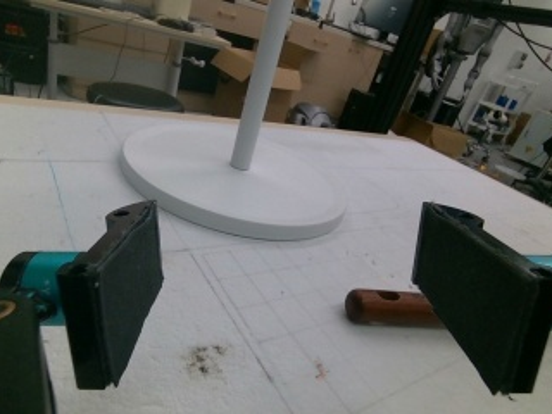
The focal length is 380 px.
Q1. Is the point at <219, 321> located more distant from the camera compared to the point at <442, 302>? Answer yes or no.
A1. Yes.

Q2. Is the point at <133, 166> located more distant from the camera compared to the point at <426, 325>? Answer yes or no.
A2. Yes.

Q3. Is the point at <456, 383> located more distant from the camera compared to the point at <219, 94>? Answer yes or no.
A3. No.

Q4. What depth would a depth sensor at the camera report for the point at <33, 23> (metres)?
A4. 2.102 m, roughly.

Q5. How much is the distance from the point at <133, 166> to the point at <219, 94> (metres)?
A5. About 2.417 m.

